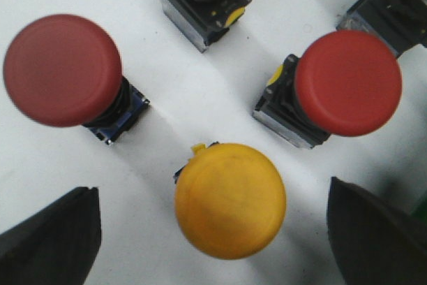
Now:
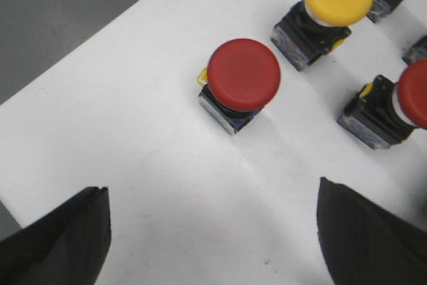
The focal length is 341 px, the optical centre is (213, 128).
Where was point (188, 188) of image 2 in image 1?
hidden
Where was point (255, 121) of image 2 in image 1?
[144, 123]
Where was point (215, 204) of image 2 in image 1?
hidden
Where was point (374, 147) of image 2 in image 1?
[298, 145]
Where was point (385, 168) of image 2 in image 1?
[315, 172]
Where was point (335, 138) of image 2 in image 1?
[250, 138]
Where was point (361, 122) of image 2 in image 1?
[273, 119]
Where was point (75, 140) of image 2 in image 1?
out of view
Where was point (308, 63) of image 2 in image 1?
[205, 43]
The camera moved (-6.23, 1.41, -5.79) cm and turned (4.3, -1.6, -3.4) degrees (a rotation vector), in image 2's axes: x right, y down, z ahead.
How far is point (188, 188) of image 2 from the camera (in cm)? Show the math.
Same point in image 1: hidden, so can't triangulate
Depth: about 23.6 cm
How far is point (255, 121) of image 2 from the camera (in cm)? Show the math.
Same point in image 1: (144, 123)
Lens distortion: small
Corrected for the turn = (144, 123) rotated by (-4.3, 1.6, 3.4) degrees = (153, 145)
Disparity in x = 153 - 255 = -102 px
Pixels from centre = 153 - 213 = -60 px
Depth = (focal length * move right - pixels from centre * move ahead) / disparity = (341 * (-6.23) - (-60) * (-5.79)) / (-102) = (-2124.43 - 347.4) / (-102) = -2471.83 / (-102) = 24.2 cm
